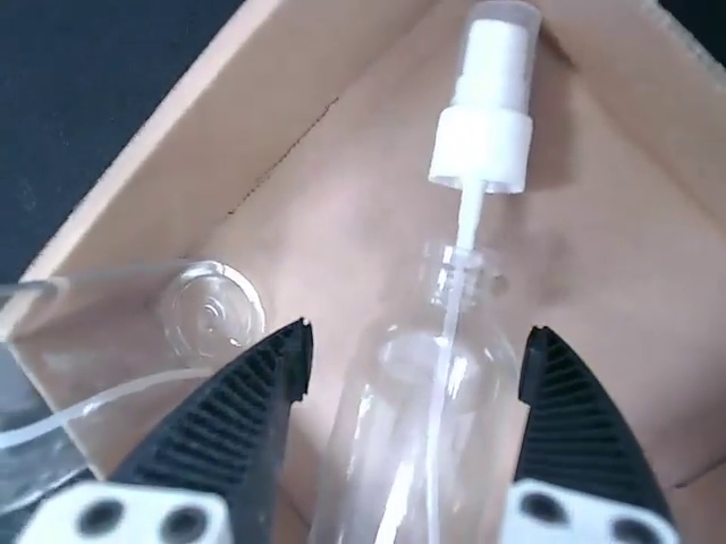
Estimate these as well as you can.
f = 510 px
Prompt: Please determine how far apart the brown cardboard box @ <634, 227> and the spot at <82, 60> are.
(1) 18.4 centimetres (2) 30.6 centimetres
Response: (1) 18.4 centimetres

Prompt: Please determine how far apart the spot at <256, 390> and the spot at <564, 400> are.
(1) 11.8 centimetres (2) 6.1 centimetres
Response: (2) 6.1 centimetres

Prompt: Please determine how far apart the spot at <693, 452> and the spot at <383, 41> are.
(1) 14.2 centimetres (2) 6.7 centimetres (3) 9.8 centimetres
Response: (1) 14.2 centimetres

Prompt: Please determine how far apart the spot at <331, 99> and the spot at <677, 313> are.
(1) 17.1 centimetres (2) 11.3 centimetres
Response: (2) 11.3 centimetres

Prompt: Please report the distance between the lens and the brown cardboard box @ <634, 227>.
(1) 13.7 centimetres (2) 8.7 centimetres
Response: (1) 13.7 centimetres

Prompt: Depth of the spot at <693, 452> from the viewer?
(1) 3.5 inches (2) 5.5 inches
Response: (2) 5.5 inches

